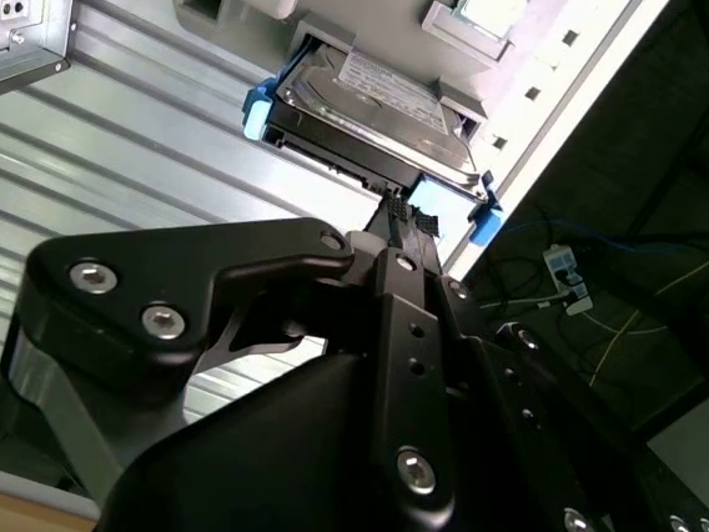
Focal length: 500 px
<question>The disk seen at <386, 103> is further than the point at <36, 309> by how much? Report lengths in inches. A rough figure will do.</question>
<answer>7</answer>
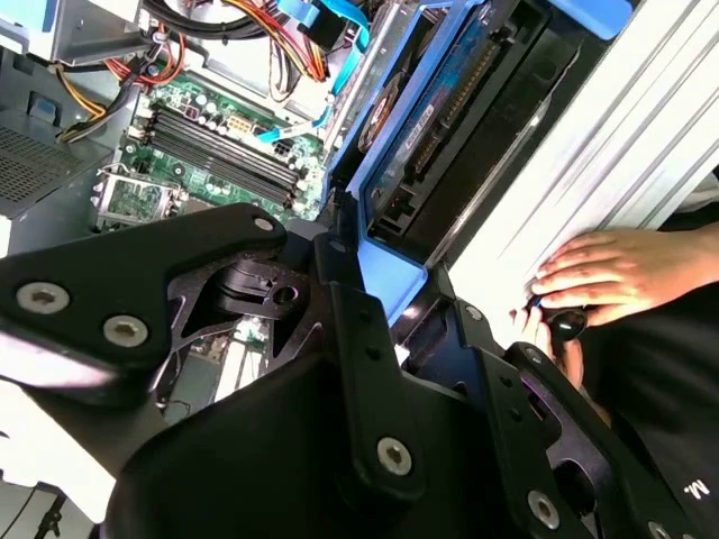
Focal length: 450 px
<question>The point at <53, 206> is further than the disk seen at <433, 118> by how much? Report lengths in inches. A rough figure will do.</question>
<answer>8</answer>
